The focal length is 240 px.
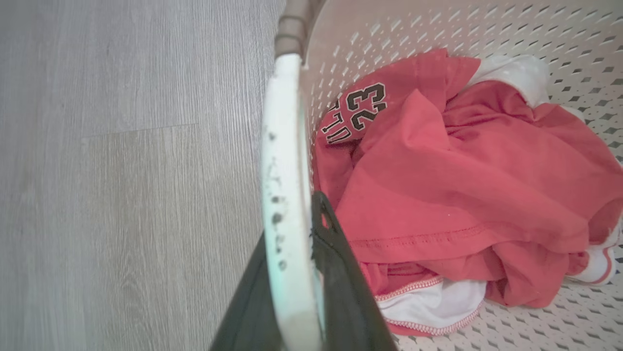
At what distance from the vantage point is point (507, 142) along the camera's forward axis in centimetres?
16.6

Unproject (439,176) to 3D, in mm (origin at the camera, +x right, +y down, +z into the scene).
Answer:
(76, 6, 138)

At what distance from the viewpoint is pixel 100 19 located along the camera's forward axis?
39.4cm

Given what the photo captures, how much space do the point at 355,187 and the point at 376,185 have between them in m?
0.014

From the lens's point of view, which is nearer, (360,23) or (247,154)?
(360,23)

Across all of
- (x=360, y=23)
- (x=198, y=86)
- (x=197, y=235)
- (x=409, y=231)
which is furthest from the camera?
(x=198, y=86)

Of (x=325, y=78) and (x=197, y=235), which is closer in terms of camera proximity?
(x=325, y=78)

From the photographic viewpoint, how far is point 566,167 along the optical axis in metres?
0.171

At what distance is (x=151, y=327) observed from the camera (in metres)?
0.318

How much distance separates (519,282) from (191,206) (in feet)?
1.232

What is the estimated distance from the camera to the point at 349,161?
185 mm

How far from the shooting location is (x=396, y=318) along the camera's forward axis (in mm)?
159

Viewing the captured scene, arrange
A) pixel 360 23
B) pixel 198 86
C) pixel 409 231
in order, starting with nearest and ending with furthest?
pixel 360 23 < pixel 409 231 < pixel 198 86

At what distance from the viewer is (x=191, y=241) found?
1.120ft

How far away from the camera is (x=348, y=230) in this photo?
6.11 inches

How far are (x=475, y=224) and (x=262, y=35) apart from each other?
0.411 metres

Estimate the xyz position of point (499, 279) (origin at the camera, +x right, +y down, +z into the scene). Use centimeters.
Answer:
(13.9, 8.3, 16.8)

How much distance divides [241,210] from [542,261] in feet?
1.081

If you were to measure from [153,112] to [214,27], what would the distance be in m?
0.178

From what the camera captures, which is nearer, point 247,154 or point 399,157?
point 399,157

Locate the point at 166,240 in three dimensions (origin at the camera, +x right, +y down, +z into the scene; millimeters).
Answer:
(-208, 108, 340)

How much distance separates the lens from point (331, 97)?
167mm

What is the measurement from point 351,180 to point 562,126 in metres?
0.190
